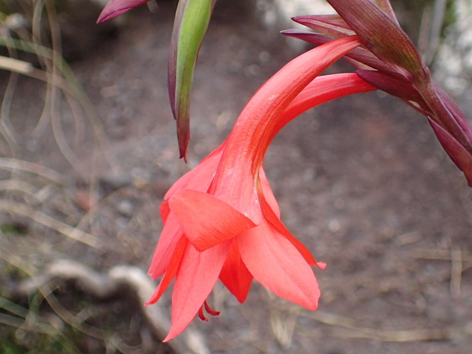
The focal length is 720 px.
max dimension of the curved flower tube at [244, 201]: 73 millimetres
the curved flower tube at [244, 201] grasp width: 35 millimetres
